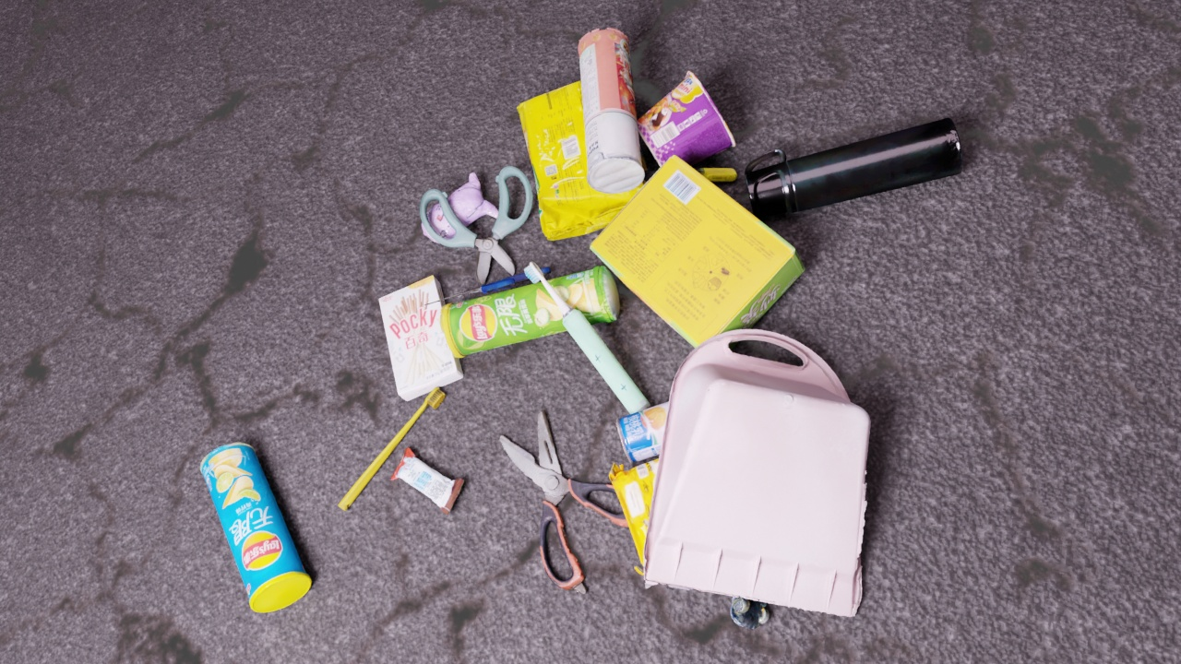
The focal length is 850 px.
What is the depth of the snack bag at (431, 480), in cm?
102.7
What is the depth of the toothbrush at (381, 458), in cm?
106.5
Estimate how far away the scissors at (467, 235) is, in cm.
115.3
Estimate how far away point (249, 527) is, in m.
1.008
